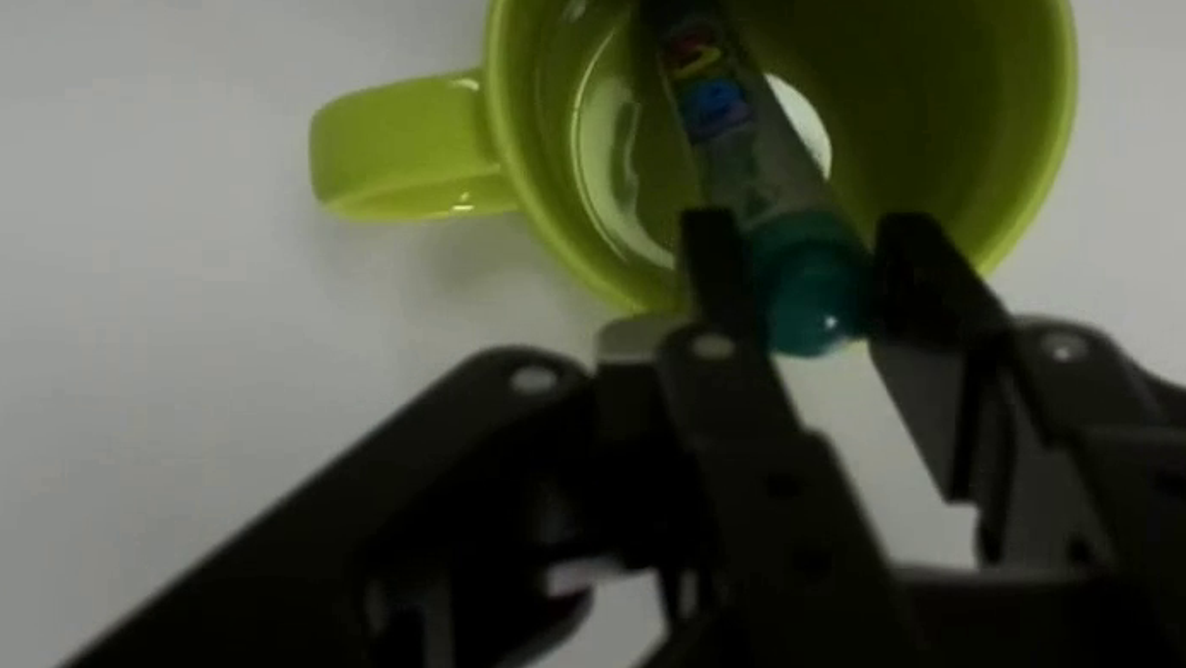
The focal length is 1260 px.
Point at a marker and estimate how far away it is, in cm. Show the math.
Position in the image: (764, 180)
Edge pixels: (701, 178), (796, 136)
Size in the image = sqrt((796 - 701)**2 + (178 - 136)**2) = 104 px
Real size ~ 1.5 cm
Distance from the camera = focal length * real size / size in the image = 1260 * 1.5 / 104 = 18.2 cm
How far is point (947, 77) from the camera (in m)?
0.21
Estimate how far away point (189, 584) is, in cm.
9.4
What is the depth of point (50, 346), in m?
0.28
